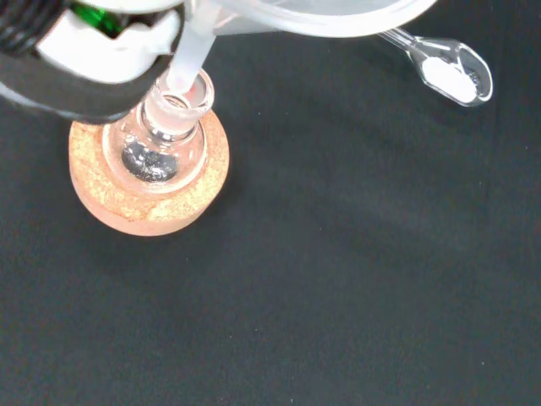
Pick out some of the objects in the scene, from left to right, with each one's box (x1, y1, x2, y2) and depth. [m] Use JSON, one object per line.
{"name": "clear glass flask", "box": [102, 70, 215, 194], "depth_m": 0.239}
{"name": "clear glass spoon", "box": [380, 28, 493, 107], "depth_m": 0.374}
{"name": "white powder", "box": [422, 58, 477, 103], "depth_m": 0.374}

